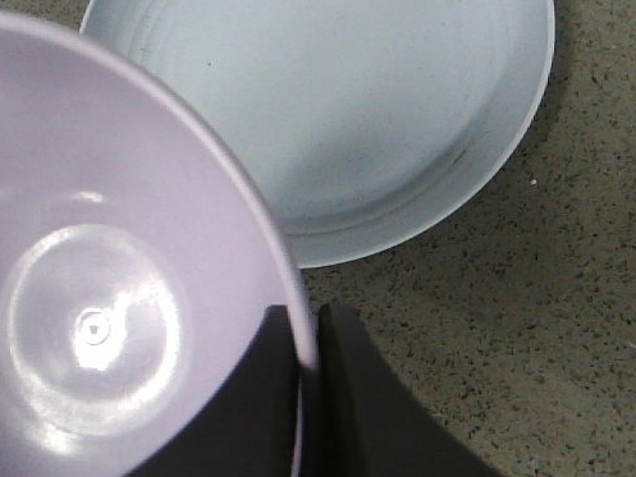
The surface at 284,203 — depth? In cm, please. 27.4 centimetres
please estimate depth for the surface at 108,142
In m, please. 0.134 metres
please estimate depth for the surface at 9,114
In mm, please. 132 millimetres
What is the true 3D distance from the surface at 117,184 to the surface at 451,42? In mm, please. 184 millimetres
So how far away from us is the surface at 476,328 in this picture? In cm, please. 24.7 centimetres
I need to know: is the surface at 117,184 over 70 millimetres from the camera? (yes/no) yes
